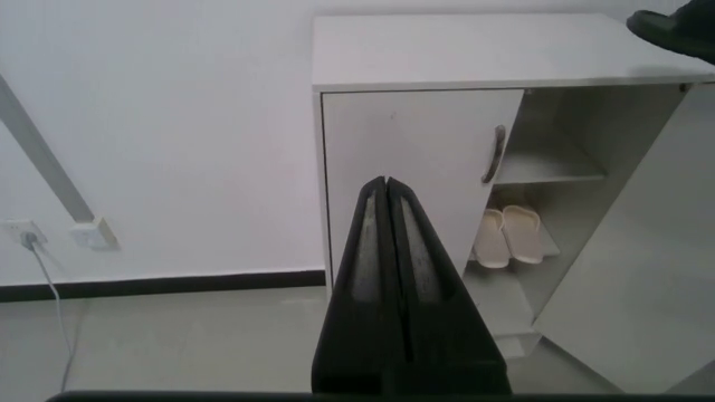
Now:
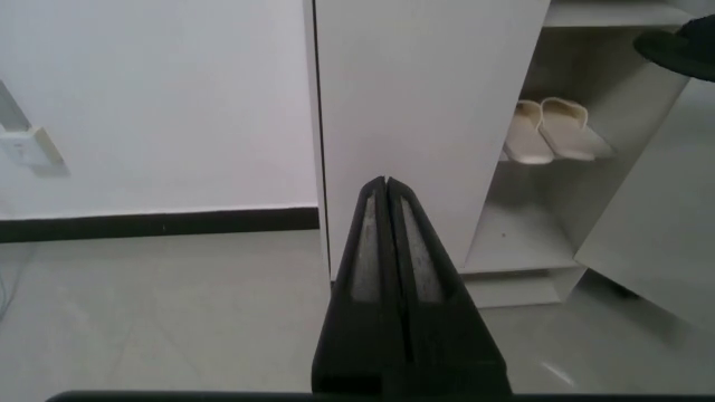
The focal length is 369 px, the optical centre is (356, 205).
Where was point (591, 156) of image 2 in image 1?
[537, 260]
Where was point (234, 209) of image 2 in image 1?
[255, 272]
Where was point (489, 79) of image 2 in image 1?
[454, 233]
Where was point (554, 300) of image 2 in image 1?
[520, 355]
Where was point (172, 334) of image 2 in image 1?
[209, 382]
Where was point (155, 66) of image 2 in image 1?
[198, 177]
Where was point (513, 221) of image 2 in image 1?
[485, 290]
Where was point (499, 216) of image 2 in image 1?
[476, 286]
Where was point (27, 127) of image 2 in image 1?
[92, 219]
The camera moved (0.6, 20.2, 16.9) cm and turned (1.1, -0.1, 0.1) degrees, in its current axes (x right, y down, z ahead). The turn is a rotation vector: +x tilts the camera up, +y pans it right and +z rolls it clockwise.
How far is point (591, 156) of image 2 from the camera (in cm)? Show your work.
In image 1: (537, 260)
Lens distortion: small
With the camera's turn undone = (537, 260) rotated by (-1.1, 0.1, -0.1) degrees = (538, 267)
Disparity in y = 267 − 156 = 111 px
Pixels from centre = 267 − 205 = 62 px
Depth = (focal length × move down − pixels from centre × move ahead) / disparity = (369 × 20.2 − 62 × 16.9) / 111 = (7453.8 − 1047.8) / 111 = 6406 / 111 = 57.7 cm
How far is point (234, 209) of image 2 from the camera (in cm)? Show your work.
In image 1: (255, 272)
Lens distortion: small
With the camera's turn undone = (255, 272) rotated by (-1.1, 0.1, -0.1) degrees = (255, 279)
Disparity in y = 279 − 209 = 70 px
Pixels from centre = 279 − 205 = 74 px
Depth = (focal length × move down − pixels from centre × move ahead) / disparity = (369 × 20.2 − 74 × 16.9) / 70 = (7453.8 − 1250.6) / 70 = 6203.2 / 70 = 88.6 cm
